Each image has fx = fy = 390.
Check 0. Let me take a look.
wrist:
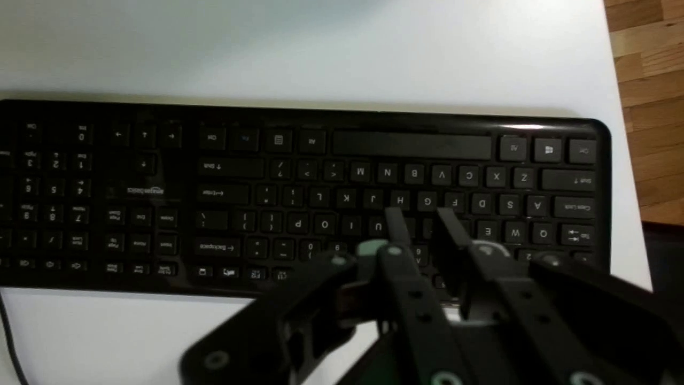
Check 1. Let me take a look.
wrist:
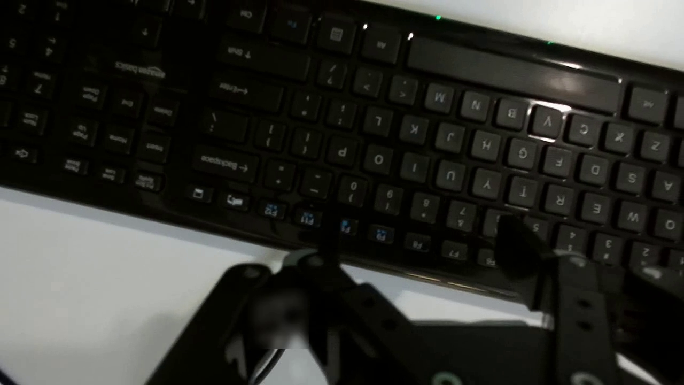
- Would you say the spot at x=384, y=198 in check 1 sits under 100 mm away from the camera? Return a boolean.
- False
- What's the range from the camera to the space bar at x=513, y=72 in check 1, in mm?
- Roughly 202 mm.
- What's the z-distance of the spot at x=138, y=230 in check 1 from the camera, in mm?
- Somewhere near 218 mm.
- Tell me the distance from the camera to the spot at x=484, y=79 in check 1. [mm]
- The depth is 201 mm.
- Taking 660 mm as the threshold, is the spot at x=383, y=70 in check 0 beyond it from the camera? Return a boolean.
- False
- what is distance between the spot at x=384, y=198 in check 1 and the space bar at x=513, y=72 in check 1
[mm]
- Best guess: 93 mm.
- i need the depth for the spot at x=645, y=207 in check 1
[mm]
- The depth is 199 mm.
